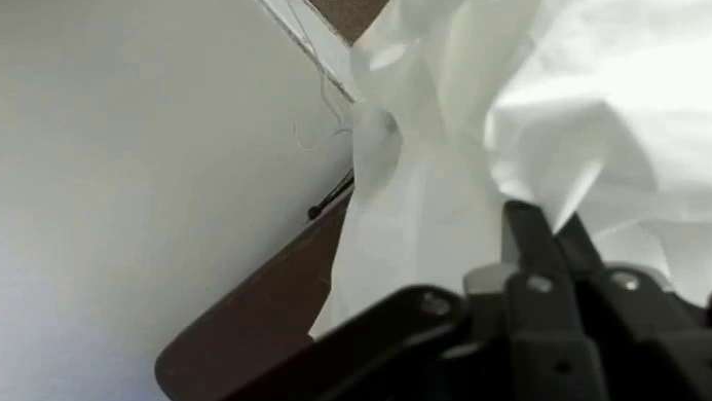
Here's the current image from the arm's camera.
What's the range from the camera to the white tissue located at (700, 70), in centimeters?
Depth: 15.3 cm.

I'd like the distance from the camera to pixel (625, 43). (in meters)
0.154 m.

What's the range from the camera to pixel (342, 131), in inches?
Depth: 47.6 in.

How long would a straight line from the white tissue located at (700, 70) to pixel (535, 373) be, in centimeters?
It comes to 9.0 cm.

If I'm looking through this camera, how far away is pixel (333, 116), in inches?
Estimated at 47.6 in.

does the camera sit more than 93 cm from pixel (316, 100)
yes

